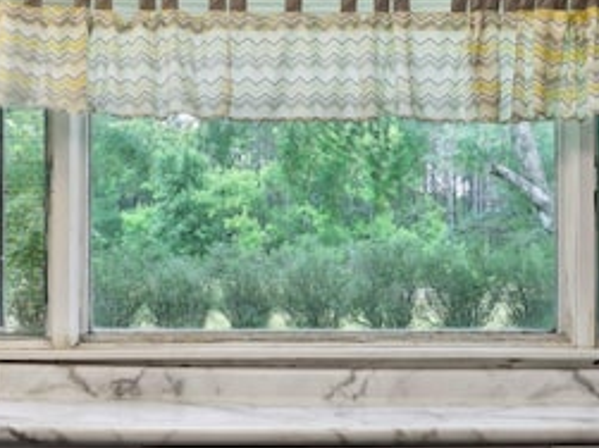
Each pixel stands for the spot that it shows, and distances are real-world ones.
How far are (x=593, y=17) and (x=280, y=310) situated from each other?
1129mm

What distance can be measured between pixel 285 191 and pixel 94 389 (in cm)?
74

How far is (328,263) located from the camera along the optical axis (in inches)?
113

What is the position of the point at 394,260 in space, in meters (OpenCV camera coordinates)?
(0.26, 0.10, 2.87)

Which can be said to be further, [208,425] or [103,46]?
[103,46]

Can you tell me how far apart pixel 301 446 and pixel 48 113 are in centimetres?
120

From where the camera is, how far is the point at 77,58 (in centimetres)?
267

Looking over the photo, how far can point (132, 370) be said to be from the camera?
2.70 metres

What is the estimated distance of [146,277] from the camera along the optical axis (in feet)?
9.36

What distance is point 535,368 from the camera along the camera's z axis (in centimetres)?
274

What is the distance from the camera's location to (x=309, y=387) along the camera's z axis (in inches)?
107

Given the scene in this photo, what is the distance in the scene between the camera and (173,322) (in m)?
2.85

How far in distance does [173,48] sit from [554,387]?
1330mm

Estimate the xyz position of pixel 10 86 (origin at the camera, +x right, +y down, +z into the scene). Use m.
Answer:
(-0.74, -0.35, 2.66)

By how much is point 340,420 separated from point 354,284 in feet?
1.93

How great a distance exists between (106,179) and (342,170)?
655mm

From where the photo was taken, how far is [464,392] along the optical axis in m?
2.72

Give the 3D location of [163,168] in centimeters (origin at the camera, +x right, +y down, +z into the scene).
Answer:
(-38, -15, 287)

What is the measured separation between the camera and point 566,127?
2843 mm

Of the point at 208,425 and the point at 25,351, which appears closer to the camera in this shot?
the point at 208,425
